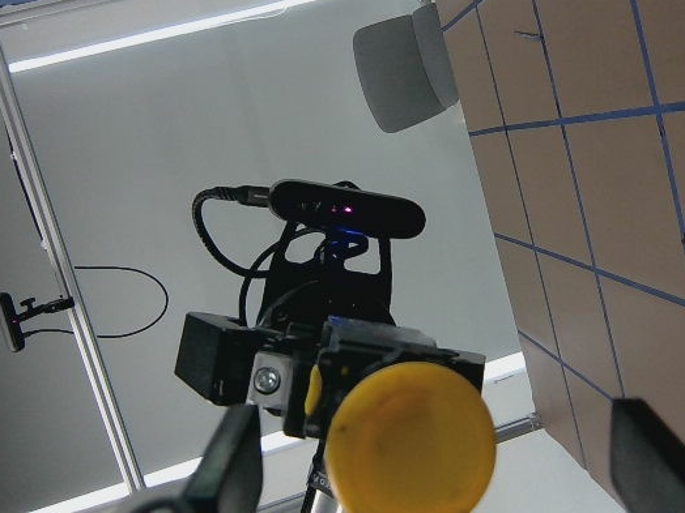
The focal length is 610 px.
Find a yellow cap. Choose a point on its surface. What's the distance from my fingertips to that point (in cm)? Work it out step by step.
Where the fingertips would meet: pixel (431, 418), depth ≈ 16.0 cm
Yellow cap: pixel (412, 434), depth ≈ 14.0 cm
Forward = object depth - fingertip depth = 14.0 - 16.0 = -2.0 cm
Right of the fingertips ≈ -0.6 cm
Down from the fingertips ≈ -0.4 cm
Total distance = sqrt(forward^2 + right^2 + down^2) = sqrt((-2.0)^2 + (-0.6)^2 + (-0.4)^2) = 2.1 cm
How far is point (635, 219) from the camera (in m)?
0.795
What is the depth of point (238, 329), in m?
0.227
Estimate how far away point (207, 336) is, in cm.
23.7
